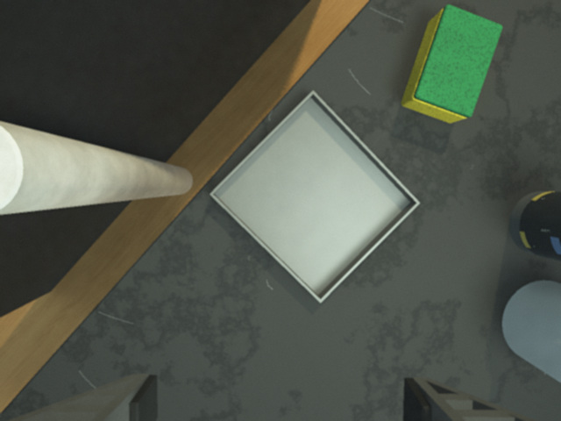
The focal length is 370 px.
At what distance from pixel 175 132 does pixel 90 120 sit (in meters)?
0.45

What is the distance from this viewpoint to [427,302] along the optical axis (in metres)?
0.38

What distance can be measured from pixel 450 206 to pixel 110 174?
1.454 ft

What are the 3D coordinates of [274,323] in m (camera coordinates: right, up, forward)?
(-0.006, -0.113, 0.371)

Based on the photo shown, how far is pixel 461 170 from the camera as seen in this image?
37.4cm

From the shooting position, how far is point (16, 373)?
1222mm

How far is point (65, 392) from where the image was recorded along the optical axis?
36.2 cm

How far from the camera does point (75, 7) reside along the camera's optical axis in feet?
1.29

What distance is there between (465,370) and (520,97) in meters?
0.28

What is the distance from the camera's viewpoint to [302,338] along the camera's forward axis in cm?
37.4

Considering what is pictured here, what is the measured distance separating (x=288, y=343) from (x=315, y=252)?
96 mm

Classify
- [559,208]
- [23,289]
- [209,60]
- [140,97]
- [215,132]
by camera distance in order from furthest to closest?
[215,132] > [23,289] > [209,60] > [140,97] > [559,208]

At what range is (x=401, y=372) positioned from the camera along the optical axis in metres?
0.38

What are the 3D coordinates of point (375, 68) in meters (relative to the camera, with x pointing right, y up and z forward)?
(0.093, 0.138, 0.361)

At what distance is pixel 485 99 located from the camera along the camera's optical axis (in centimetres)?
37.1

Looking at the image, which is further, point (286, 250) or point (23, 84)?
point (23, 84)

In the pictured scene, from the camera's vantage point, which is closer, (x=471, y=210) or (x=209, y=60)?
(x=471, y=210)
